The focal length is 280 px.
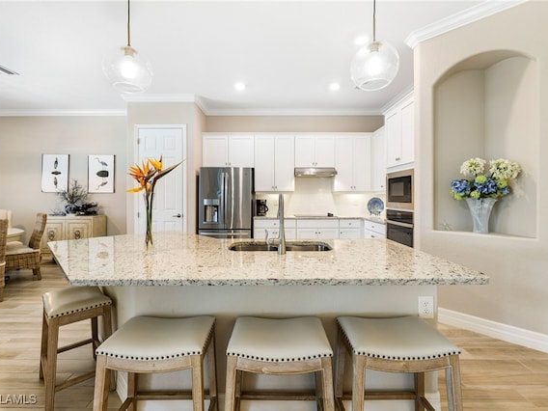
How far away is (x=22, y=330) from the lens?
2.63 metres

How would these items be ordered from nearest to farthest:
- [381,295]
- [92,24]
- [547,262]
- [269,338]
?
1. [269,338]
2. [381,295]
3. [547,262]
4. [92,24]

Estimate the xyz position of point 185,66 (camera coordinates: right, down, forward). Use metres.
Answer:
(-1.03, -1.64, 3.33)

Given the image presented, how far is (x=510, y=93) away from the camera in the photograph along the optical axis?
2.55 m

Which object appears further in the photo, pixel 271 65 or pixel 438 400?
pixel 271 65

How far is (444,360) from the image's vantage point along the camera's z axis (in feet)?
3.73

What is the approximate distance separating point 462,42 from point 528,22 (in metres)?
0.44

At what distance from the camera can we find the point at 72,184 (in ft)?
17.0

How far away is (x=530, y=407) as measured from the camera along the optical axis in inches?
63.5

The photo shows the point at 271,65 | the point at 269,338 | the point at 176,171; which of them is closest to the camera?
the point at 269,338

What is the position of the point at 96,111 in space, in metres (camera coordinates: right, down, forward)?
(-3.16, -1.68, 5.10)

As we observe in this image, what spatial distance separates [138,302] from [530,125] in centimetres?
329

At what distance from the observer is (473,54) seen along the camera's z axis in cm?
246

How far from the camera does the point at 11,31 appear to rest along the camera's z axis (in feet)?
8.85

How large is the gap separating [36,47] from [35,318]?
2.78 meters

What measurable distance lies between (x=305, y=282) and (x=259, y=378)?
754mm

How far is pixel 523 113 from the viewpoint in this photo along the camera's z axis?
2.46 metres

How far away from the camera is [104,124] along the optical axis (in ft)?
16.9

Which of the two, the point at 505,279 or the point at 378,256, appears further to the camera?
the point at 505,279

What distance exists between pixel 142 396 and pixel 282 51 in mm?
3131

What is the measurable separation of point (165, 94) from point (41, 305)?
3101 mm

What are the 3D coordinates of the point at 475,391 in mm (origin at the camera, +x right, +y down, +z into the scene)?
(1268, 1170, 1753)

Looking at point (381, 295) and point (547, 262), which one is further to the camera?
point (547, 262)
